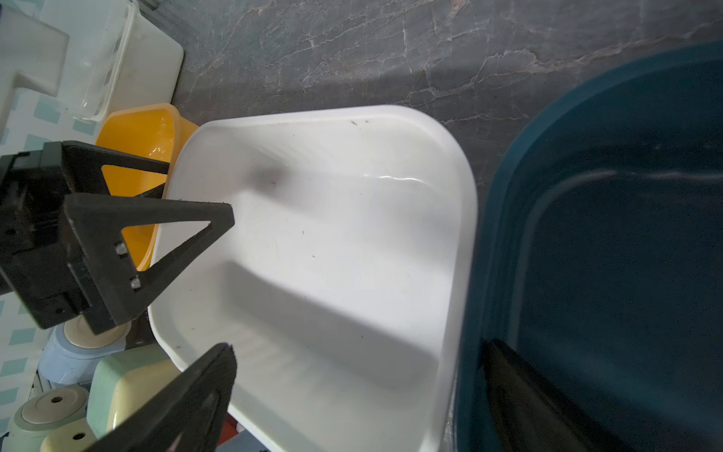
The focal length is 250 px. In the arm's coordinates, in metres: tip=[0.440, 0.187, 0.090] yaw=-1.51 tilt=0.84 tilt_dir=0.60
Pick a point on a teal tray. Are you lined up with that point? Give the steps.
Teal tray: pixel (606, 274)
Where the gripper would land if lowered straight down: (416, 331)
Gap right in the image ≈ 0.093 m
Gap up in the image ≈ 0.032 m
Image right, in the arm's axes = (cos(yaw), sin(yaw)) = (cos(-1.51), sin(-1.51)) = (0.061, -0.998)
Image up, in the arm's axes = (-sin(yaw), cos(yaw)) = (0.998, 0.061)
Move = gap right * image right + gap up * image up = 0.093 * (0.061, -0.998) + 0.032 * (0.998, 0.061) = (0.038, -0.091) m
Target = tip + move = (0.440, 0.187) + (0.038, -0.091) = (0.478, 0.096) m
Length of the move = sqrt(0.038^2 + (-0.091)^2) = 0.099 m
Lined up (within 0.02 m)? 0.099 >= 0.02, so no
